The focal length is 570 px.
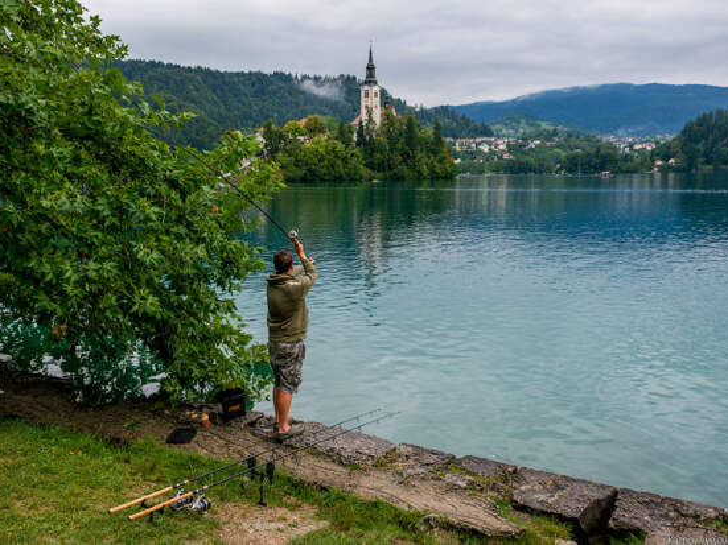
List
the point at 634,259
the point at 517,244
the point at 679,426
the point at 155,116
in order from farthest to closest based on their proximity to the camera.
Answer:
1. the point at 517,244
2. the point at 634,259
3. the point at 679,426
4. the point at 155,116

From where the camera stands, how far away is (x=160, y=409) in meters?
11.0

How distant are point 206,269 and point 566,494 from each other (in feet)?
24.1

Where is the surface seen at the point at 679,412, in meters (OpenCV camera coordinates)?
(8.32, 3.69, 15.07)

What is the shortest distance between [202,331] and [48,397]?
3.24m

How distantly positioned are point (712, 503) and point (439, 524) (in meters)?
7.17

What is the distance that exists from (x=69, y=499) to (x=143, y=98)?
22.9 ft

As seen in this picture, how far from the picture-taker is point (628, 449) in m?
13.2

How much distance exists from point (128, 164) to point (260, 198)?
246cm

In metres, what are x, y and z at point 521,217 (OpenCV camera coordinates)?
(18.42, -6.51, 67.02)

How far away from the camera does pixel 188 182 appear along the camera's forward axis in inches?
418

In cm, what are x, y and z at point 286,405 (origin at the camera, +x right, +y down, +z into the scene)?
(-126, 215, 920)

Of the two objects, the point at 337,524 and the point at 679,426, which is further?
the point at 679,426

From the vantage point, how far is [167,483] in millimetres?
7688

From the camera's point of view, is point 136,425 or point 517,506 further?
point 136,425

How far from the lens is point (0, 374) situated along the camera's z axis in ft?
40.7

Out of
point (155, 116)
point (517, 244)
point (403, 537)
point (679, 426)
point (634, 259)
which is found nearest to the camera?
point (403, 537)

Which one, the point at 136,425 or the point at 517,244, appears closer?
the point at 136,425

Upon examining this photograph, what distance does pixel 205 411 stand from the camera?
10.6m

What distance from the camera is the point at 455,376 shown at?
17722 mm

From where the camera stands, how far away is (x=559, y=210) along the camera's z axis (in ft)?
243

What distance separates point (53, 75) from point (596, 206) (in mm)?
78997

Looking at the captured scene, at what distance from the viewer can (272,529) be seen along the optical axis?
674 cm
